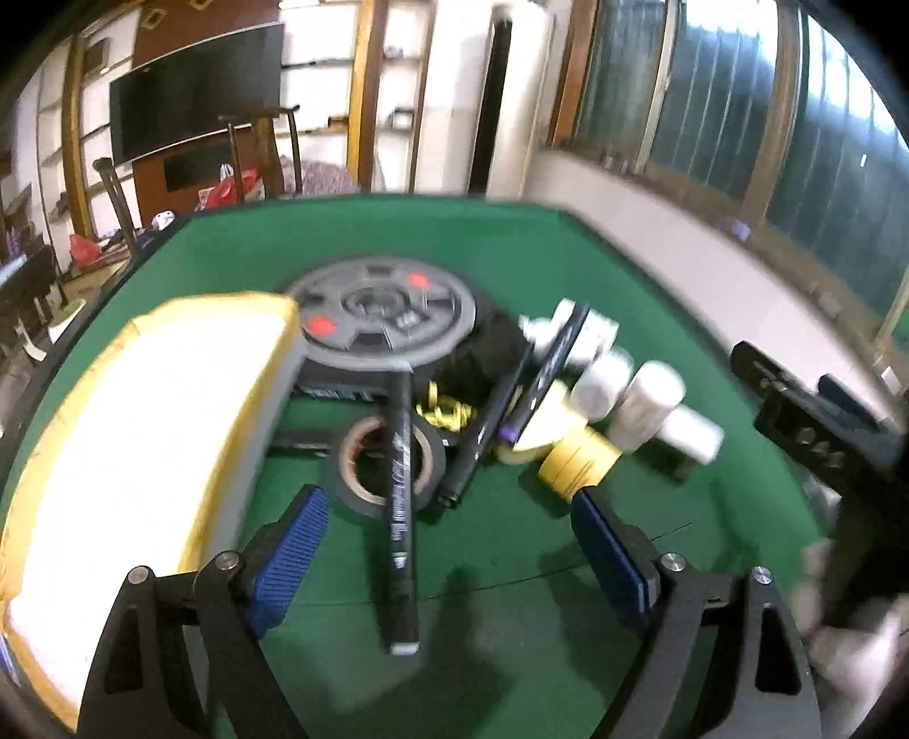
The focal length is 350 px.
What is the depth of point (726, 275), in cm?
83.7
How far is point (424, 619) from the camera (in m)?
0.15
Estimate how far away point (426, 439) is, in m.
0.19
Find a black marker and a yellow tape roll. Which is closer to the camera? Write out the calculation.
Black marker: at (400, 501), depth ≈ 15.8 cm
Yellow tape roll: at (577, 461), depth ≈ 18.5 cm
Comparison: 15.8 < 18.5
Closer to the camera: black marker
